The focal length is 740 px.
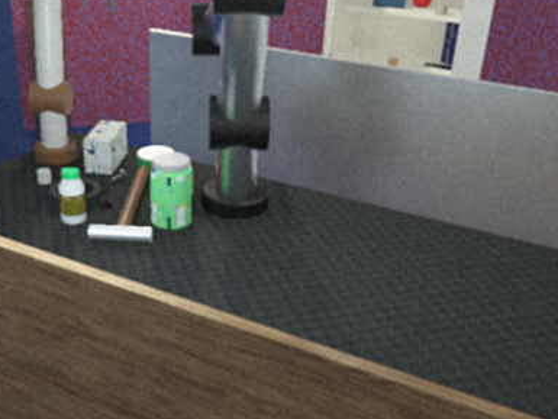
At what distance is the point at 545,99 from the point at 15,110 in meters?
1.260

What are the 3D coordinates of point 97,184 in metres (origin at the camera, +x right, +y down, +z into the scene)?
(-0.367, -0.050, 1.473)

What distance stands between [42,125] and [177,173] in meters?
0.450

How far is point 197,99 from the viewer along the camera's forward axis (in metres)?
2.036

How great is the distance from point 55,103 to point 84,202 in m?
0.304

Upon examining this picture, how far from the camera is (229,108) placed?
4.389 ft

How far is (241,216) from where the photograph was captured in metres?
1.420

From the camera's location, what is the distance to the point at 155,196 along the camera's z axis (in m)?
1.339

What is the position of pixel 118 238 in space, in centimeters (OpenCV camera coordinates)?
(-28.9, 5.1, 130.1)

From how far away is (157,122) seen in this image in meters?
2.125

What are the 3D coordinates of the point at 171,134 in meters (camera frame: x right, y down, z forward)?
(-0.310, -0.216, 2.118)

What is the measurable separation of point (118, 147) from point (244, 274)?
54.5cm

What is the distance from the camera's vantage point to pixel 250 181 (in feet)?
4.697

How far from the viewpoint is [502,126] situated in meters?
1.711

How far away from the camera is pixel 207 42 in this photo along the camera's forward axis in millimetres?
1473

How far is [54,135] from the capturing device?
1.599 meters
